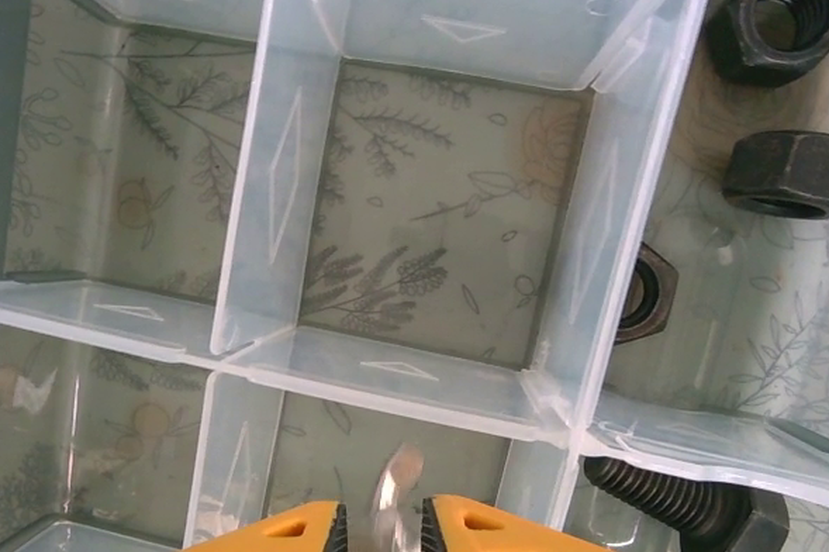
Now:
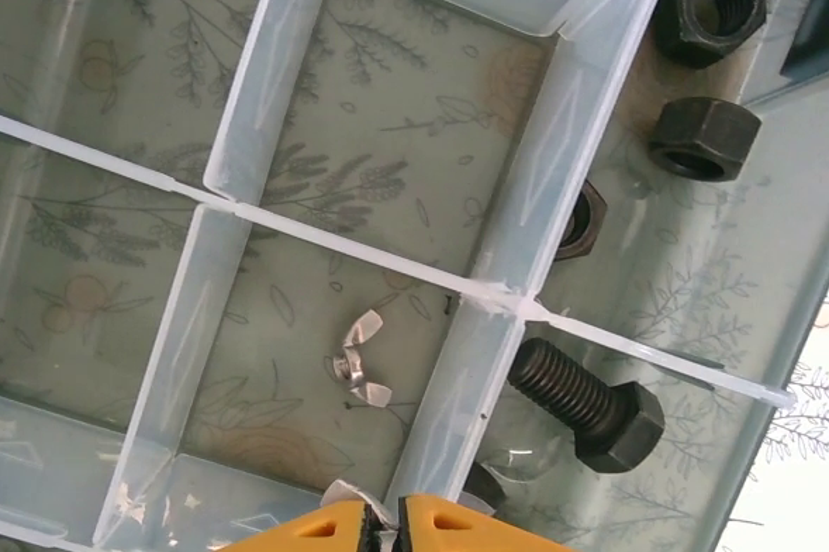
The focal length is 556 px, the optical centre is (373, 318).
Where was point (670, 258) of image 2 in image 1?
[773, 309]
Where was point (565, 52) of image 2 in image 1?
[602, 109]
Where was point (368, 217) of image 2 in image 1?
[412, 312]
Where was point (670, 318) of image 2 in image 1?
[783, 378]
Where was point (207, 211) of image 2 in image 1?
[220, 376]
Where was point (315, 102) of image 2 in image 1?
[342, 202]
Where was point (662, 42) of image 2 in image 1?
[723, 68]
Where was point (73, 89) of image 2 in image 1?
[115, 230]
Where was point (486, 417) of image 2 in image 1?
out of view
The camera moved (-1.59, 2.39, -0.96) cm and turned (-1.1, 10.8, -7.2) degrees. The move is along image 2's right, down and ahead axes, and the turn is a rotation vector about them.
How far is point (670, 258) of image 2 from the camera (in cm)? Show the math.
Match in image 1: (773, 309)
Lens distortion: small
With the camera's turn undone = (773, 309) rotated by (1.1, -10.8, 7.2) degrees = (630, 339)
Parallax in y = 339 - 258 = 81 px
Pixels from centre = 339 - 318 = 21 px
Depth = (focal length · move down - pixels from centre · move ahead) / parallax = (556 · 2.39 - 21 · (-0.96)) / 81 = (1328.84 - (-20.16)) / 81 = 1349 / 81 = 16.7 cm
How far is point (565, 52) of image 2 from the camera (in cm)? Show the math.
Match in image 1: (602, 109)
Lens distortion: small
With the camera's turn undone = (602, 109) rotated by (1.1, -10.8, 7.2) degrees = (511, 132)
Parallax in y = 132 - 52 = 80 px
Pixels from centre = 132 - 318 = -186 px
Depth = (focal length · move down - pixels from centre · move ahead) / parallax = (556 · 2.39 - (-186) · (-0.96)) / 80 = (1328.84 - 178.56) / 80 = 1150.28 / 80 = 14.4 cm
